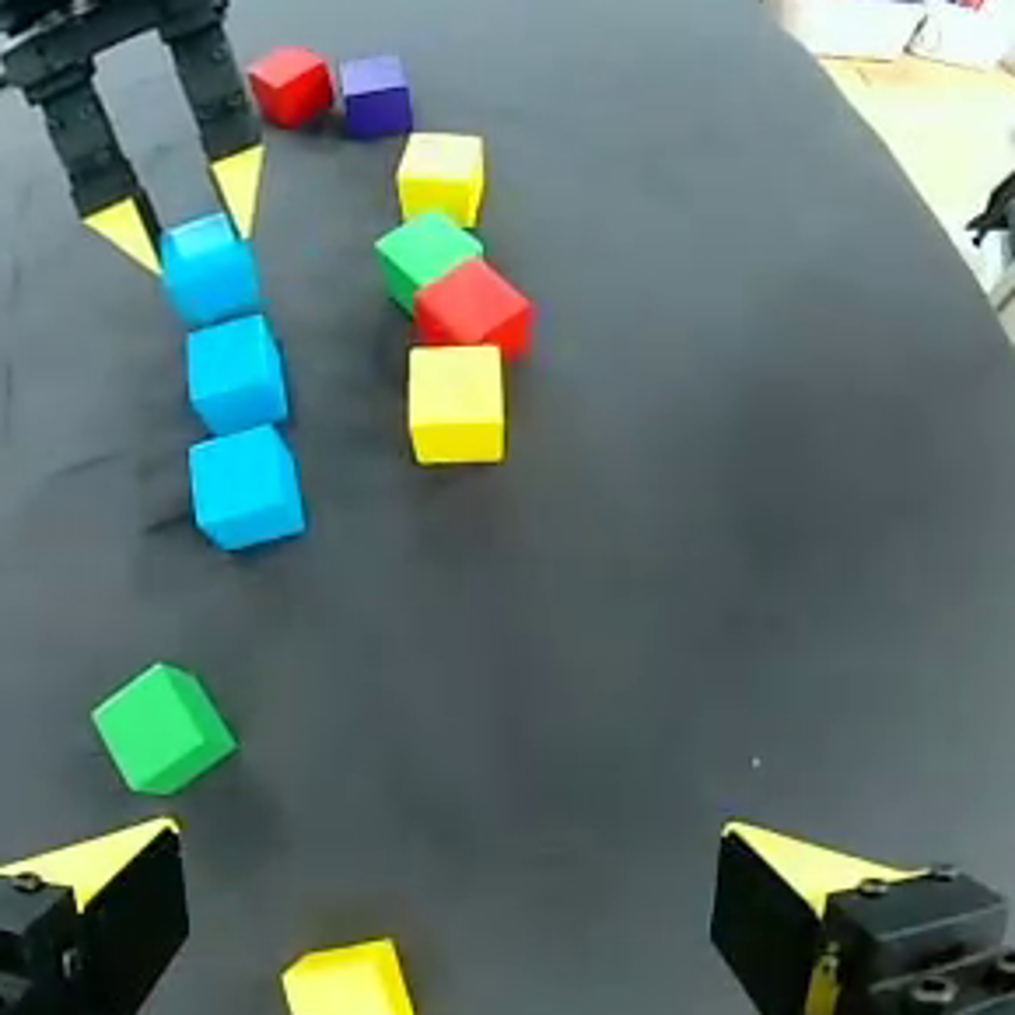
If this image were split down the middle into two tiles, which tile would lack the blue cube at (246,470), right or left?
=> Right
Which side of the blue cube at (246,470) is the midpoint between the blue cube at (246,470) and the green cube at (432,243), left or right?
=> Right
